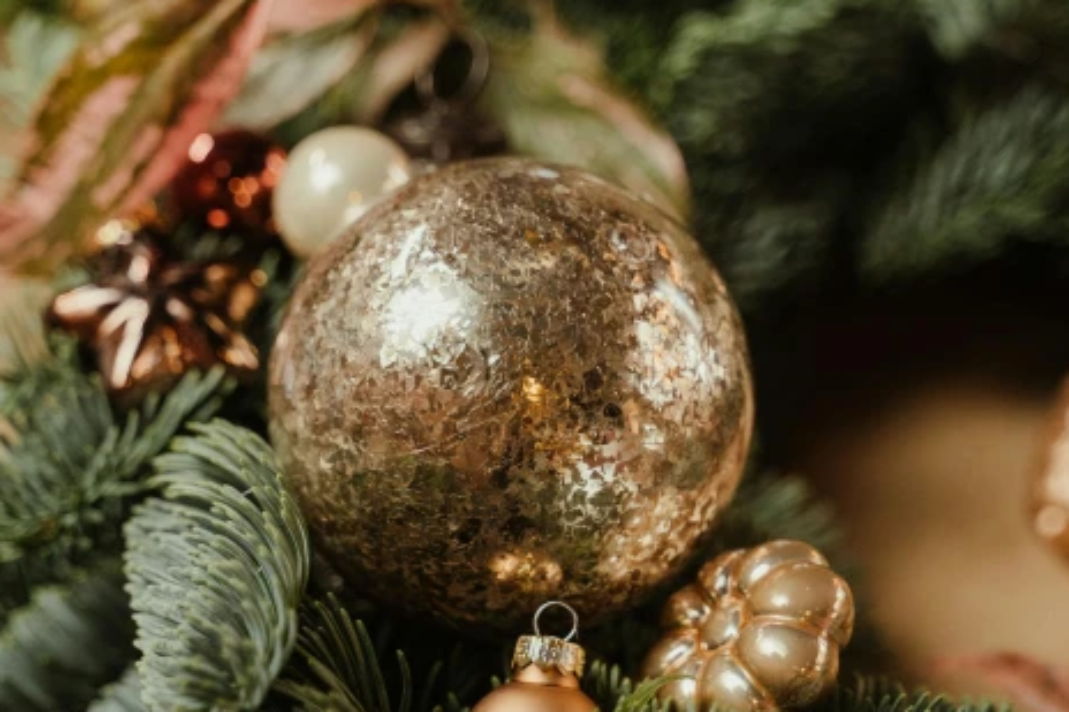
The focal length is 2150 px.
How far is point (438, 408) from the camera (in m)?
0.333
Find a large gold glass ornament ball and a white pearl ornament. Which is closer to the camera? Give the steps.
Large gold glass ornament ball: at (510, 397), depth: about 33.3 cm
White pearl ornament: at (335, 183), depth: about 40.4 cm
Compare the depths: 33.3 < 40.4
Closer: large gold glass ornament ball
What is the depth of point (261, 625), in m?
0.311
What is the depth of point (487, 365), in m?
0.333
